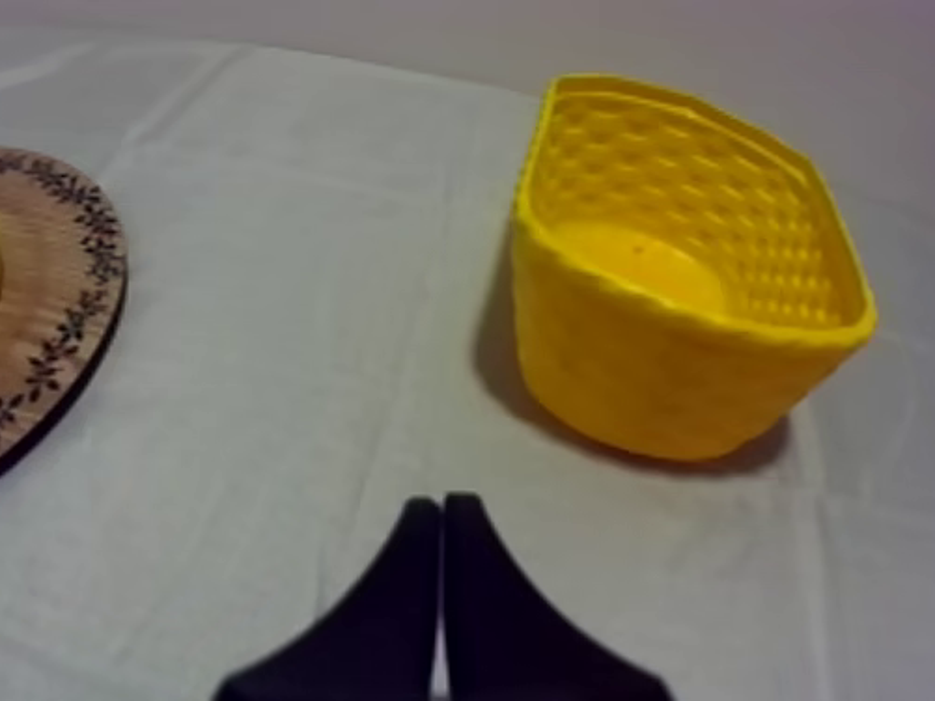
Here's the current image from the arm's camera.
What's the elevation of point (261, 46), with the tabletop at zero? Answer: It's 0.0cm up.
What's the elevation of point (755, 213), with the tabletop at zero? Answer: Its height is 5.6cm.
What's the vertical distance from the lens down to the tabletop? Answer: The camera is at 26.7cm.
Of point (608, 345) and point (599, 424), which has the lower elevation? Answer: Point (599, 424) is lower.
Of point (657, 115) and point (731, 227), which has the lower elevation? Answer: It's point (731, 227).
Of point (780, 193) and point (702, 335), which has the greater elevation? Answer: It's point (702, 335).
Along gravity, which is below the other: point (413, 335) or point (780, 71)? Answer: It's point (413, 335).
